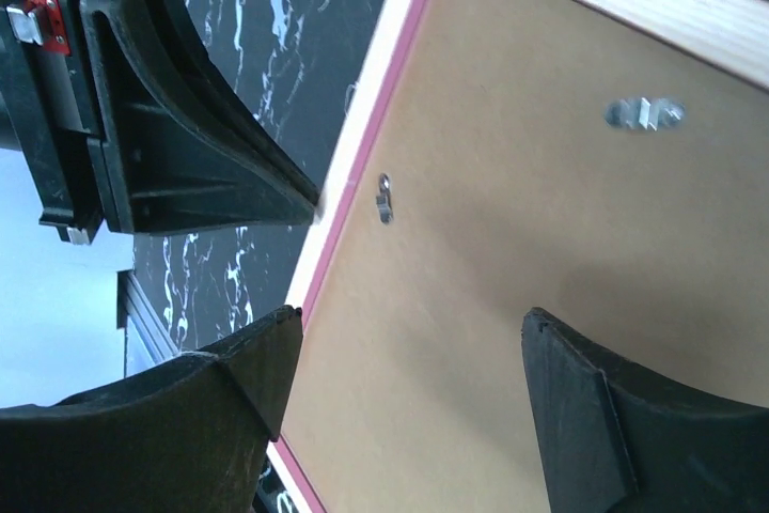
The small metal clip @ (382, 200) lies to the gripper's left.
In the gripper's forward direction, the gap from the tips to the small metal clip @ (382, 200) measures 8 centimetres.
